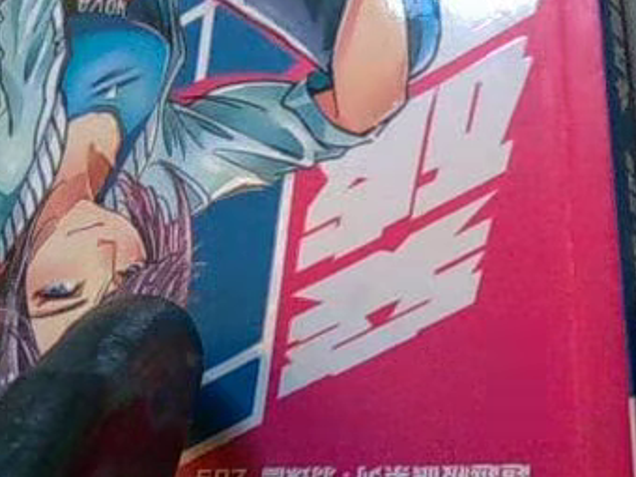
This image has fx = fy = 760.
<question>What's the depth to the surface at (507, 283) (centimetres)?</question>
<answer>Roughly 9.4 centimetres</answer>
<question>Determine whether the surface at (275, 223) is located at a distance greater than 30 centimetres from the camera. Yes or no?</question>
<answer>No</answer>
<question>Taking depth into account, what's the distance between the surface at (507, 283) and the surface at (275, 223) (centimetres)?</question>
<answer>Roughly 3.9 centimetres</answer>
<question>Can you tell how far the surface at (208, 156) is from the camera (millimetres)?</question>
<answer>Roughly 129 millimetres</answer>
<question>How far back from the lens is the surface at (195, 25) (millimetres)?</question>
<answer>Roughly 142 millimetres</answer>
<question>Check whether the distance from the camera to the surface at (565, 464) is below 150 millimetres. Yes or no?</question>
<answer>Yes</answer>
